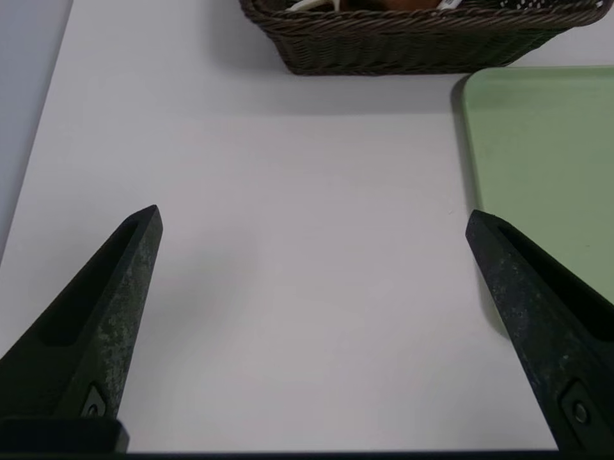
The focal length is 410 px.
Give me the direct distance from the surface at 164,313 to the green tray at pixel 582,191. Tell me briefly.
Somewhere around 37.8 cm.

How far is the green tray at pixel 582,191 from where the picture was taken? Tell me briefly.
Looks like 37.6 cm.

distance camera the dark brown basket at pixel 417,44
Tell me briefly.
That's 36.7 cm.

